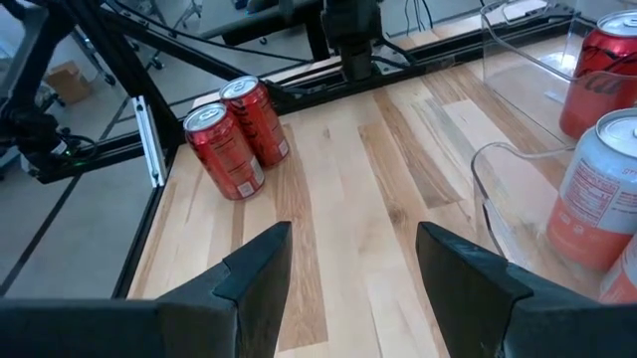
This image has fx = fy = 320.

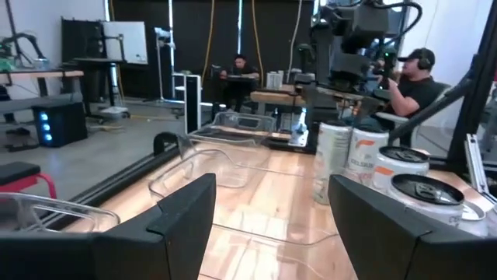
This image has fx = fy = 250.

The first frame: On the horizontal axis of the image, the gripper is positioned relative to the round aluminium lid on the right.
